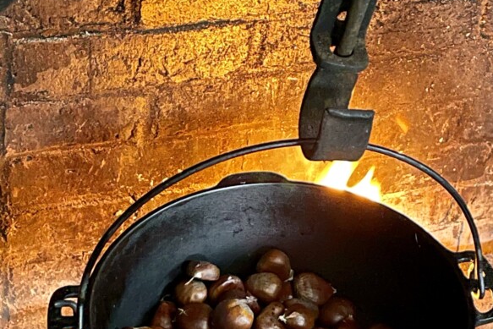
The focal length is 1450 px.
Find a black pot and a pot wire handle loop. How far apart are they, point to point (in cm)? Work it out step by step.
Black pot: at (325, 249), depth ≈ 124.0 cm
Pot wire handle loop: at (243, 154), depth ≈ 114.1 cm
Gap across the image ≈ 10.3 cm
Depth gap = 124.0 - 114.1 = 9.9 cm
Straight-line distance = sqrt(gap across the image^2 + depth gap^2) = sqrt(10.3^2 + 9.9^2) = 14.3 cm
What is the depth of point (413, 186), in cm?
146.3
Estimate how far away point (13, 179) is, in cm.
127.7
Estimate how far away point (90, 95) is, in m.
1.25
